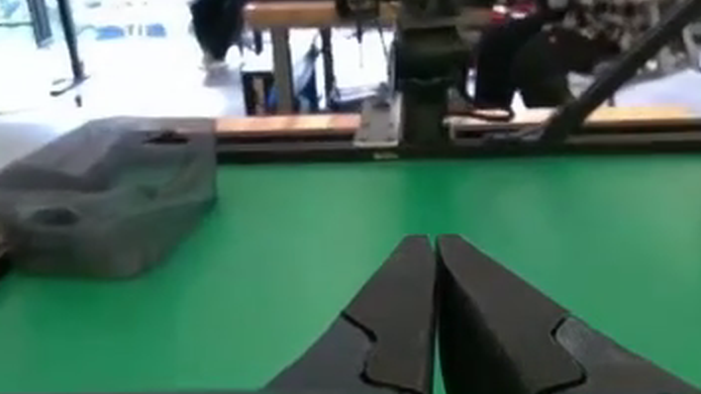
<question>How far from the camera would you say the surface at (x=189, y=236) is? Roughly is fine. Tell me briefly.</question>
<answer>Somewhere near 0.60 metres.</answer>
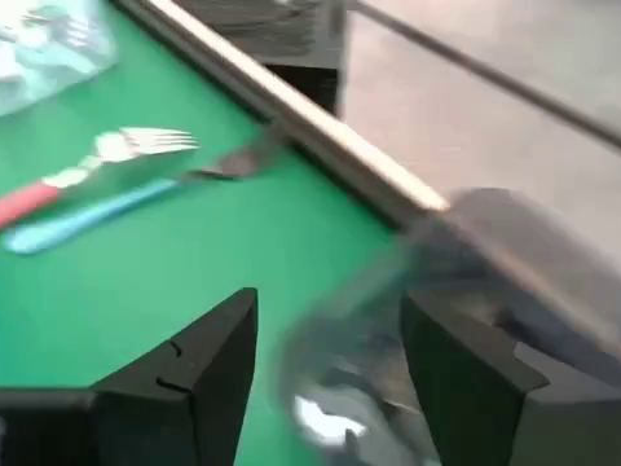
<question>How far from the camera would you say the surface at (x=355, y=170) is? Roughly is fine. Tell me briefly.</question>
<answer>Somewhere near 0.29 metres.</answer>
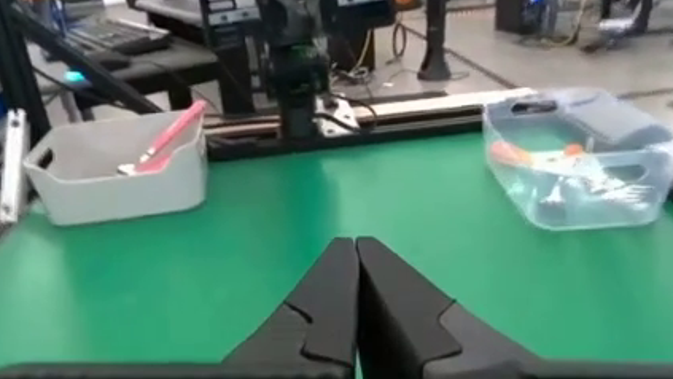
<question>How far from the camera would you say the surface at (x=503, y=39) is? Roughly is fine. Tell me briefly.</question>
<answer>Somewhere near 4.61 metres.</answer>
